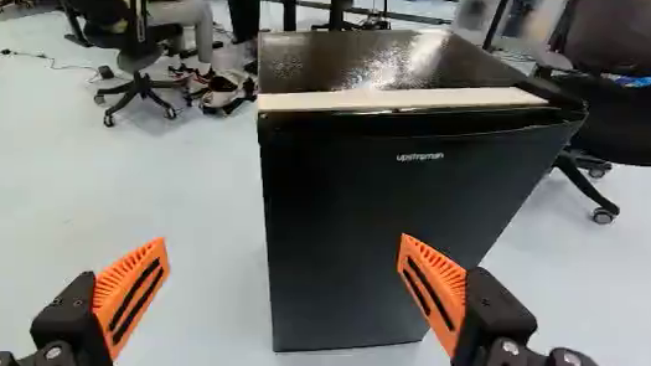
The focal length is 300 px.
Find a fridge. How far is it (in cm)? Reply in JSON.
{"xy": [372, 216], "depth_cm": 50.9}
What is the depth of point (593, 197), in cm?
127.2
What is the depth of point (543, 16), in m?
2.66
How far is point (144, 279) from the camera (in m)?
0.15
